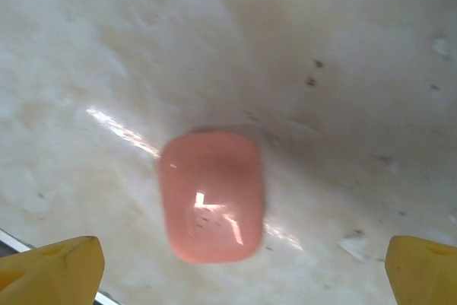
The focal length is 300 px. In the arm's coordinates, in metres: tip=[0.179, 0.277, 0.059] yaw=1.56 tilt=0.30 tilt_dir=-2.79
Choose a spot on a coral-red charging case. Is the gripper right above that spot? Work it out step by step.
Coral-red charging case: at (211, 195)
Where the gripper would land: (255, 196)
Error right in the picture ≈ -0.019 m
Error up in the picture ≈ 0.003 m
Picture right, in the arm's axes = (cos(yaw), sin(yaw)) = (cos(1.56), sin(1.56)) = (0.011, 1.000)
Picture up, in the arm's axes = (-sin(yaw), cos(yaw)) = (-1.000, 0.011)
Move = error right · picture right + error up · picture up = -0.019 · (0.011, 1.000) + 0.003 · (-1.000, 0.011) = (-0.003, -0.019) m
Goal = tip + move = (0.179, 0.277) + (-0.003, -0.019) = (0.176, 0.258) m
Distance to move = √((-0.003)² + (-0.019)²) = 0.019 m
Lined up (within 0.02 m)? 0.019 < 0.02, so yes
